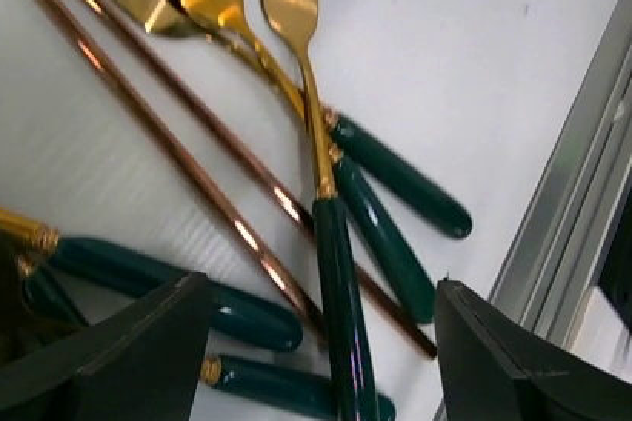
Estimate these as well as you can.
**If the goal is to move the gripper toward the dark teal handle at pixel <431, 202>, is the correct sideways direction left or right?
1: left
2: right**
2

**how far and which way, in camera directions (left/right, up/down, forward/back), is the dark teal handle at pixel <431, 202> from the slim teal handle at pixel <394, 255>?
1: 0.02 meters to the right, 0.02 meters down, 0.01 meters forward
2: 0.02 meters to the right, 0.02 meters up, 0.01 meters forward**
2

